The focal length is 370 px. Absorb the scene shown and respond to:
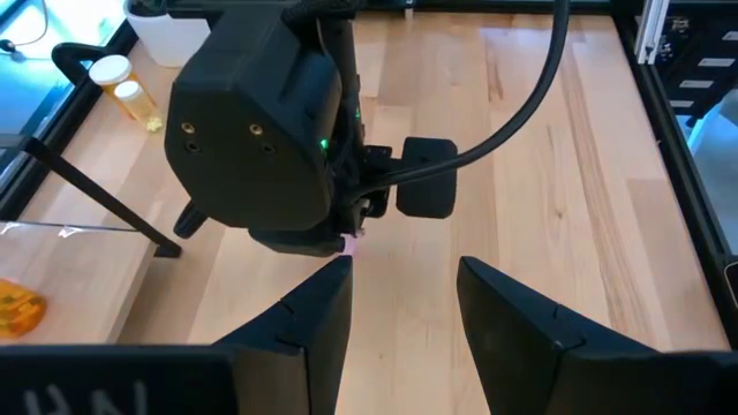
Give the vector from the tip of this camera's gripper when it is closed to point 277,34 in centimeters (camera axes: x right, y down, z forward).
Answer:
(-4.6, -8.6, 3.0)

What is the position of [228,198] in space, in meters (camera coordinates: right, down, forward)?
(-0.058, -0.005, 0.151)

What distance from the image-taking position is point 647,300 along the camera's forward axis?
13.37 inches

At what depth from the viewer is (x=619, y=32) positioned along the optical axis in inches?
21.24

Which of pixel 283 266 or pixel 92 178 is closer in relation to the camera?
pixel 283 266

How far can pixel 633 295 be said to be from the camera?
342 mm

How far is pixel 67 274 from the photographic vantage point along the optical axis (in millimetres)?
327

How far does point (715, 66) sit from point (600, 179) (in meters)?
0.398

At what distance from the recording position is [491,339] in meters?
0.081

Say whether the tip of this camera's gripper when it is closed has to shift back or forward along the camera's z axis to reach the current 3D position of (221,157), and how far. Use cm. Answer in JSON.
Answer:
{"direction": "forward", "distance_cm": 2.6}

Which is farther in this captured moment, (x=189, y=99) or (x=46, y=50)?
(x=46, y=50)

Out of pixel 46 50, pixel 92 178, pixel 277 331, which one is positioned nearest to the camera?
pixel 277 331

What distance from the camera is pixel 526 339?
2.62 inches

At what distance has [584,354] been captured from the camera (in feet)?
0.182

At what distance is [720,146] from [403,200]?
1.815 meters

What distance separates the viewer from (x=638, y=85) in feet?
1.593

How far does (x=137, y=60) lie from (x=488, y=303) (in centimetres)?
65.0

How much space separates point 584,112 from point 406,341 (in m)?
0.357

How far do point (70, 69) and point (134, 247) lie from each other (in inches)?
14.76

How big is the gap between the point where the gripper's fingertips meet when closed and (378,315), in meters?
0.247

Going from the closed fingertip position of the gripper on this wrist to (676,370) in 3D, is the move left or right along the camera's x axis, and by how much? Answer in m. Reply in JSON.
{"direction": "right", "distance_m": 0.021}

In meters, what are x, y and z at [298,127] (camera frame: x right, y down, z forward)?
(-0.026, -0.030, 0.133)

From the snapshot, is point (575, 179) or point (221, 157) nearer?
point (221, 157)

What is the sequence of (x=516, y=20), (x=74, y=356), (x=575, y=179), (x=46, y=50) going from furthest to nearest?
(x=46, y=50) → (x=516, y=20) → (x=575, y=179) → (x=74, y=356)

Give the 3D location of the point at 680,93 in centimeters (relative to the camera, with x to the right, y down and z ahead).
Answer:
(53.2, -20.2, 63.6)

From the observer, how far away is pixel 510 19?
56.3cm

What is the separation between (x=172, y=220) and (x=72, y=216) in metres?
0.119
